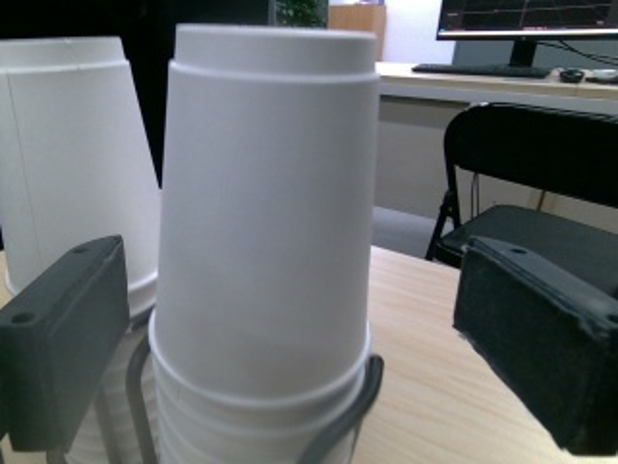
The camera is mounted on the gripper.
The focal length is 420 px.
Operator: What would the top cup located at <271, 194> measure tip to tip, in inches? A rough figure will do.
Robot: The true length of the top cup located at <271, 194>, not its pixel size, is 4 in.
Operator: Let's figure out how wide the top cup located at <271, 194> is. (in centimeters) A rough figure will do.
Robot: The breadth of the top cup located at <271, 194> is about 6 cm.
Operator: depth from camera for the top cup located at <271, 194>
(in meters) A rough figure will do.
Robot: The top cup located at <271, 194> sits 0.11 m from the camera.
